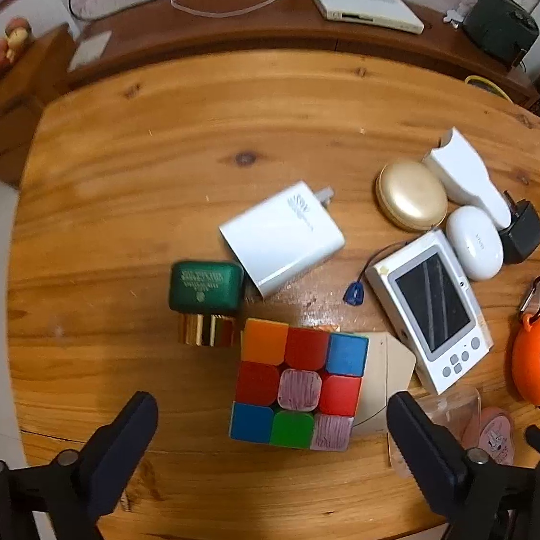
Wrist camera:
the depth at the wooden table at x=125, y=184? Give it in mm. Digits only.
180

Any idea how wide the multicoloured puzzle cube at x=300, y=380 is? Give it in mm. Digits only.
53

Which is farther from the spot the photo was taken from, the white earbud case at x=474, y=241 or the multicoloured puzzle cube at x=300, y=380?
white earbud case

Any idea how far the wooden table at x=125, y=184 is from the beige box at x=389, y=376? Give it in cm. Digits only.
21.5

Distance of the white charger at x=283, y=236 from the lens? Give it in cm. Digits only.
15.2

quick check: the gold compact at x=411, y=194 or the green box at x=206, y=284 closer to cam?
green box

